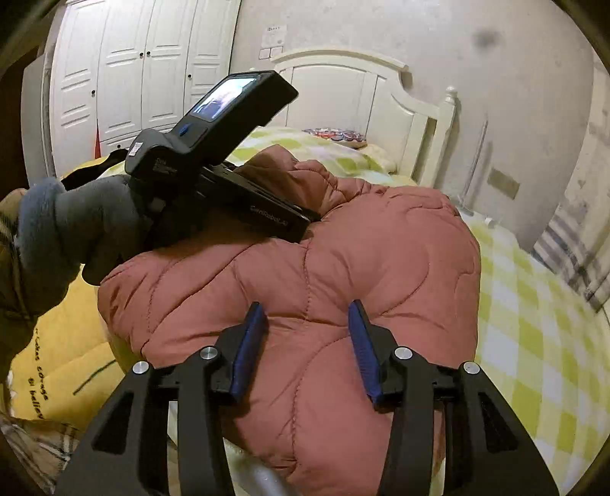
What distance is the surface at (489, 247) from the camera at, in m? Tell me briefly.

The surface at (489, 247) appears at a camera distance of 0.372m.

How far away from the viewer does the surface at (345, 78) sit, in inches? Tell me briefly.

From the lens, the surface at (345, 78) is about 44.3in away.

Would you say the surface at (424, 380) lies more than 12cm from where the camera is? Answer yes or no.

No

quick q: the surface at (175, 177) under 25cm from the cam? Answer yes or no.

Yes

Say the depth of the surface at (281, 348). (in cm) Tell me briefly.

The distance from the camera to the surface at (281, 348) is 10.9cm.

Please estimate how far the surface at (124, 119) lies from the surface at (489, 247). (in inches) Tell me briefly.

The surface at (124, 119) and the surface at (489, 247) sit about 95.4in from each other.

